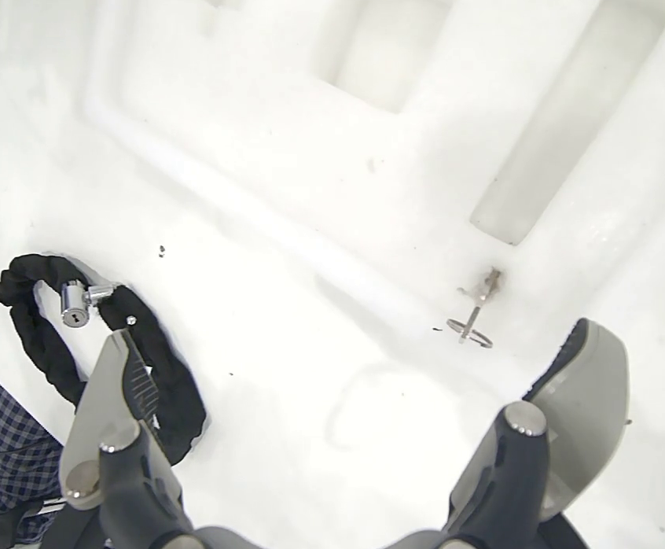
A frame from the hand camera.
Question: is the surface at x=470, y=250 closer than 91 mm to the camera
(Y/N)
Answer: N

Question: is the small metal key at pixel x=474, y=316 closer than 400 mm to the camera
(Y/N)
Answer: Y

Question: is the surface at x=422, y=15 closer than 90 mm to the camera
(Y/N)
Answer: N

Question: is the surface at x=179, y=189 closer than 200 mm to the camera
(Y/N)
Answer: N

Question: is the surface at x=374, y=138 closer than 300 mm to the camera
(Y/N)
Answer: Y

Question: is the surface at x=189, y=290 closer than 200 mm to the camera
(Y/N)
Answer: N

